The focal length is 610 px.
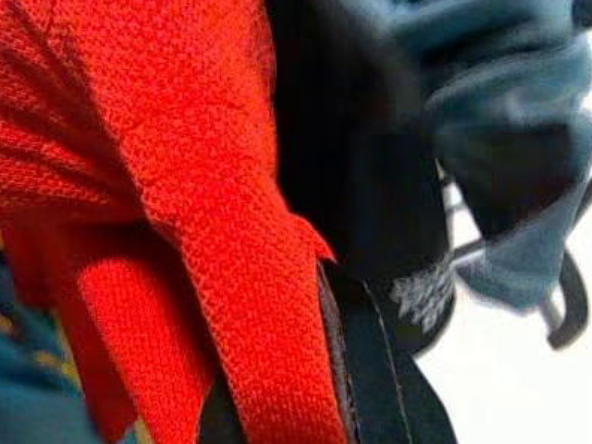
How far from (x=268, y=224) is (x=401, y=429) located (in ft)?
0.09

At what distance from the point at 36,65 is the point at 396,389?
0.07 meters

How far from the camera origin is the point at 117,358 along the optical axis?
0.11 meters

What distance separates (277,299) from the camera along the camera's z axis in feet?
0.22

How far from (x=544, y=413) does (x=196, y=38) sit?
911 mm

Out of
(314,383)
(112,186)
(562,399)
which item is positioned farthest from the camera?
(562,399)

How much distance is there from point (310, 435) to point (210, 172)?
3.0 cm

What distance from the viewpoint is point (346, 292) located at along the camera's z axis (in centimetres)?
8.6

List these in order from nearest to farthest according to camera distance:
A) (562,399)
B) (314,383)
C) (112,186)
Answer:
(314,383) < (112,186) < (562,399)

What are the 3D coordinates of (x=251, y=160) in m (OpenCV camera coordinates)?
(-0.005, -0.007, 0.070)

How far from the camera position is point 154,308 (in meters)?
0.11

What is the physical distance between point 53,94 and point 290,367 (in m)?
0.05

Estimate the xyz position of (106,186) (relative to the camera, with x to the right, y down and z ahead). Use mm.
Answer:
(-31, -6, 97)

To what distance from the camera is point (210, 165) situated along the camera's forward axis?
2.69 inches

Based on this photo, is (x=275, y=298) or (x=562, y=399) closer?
(x=275, y=298)

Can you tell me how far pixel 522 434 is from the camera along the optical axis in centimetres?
85.4

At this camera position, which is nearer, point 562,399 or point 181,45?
point 181,45

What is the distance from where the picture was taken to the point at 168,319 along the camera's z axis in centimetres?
10.6

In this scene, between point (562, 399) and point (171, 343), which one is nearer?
point (171, 343)

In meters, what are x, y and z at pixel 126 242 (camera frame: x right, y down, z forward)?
(-0.031, 0.004, 0.108)

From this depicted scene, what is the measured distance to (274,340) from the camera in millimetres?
66

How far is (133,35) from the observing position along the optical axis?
0.233ft
